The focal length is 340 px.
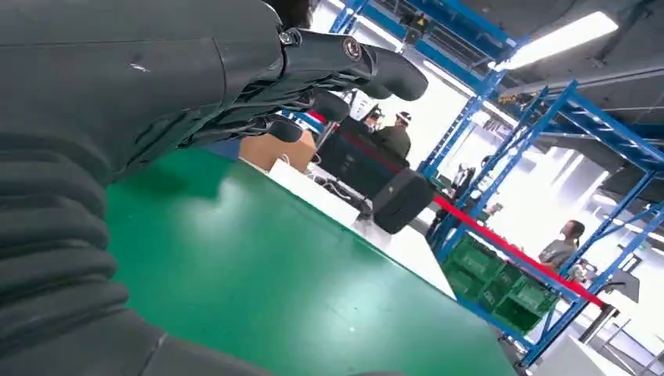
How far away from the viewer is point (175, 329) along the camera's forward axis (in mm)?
320
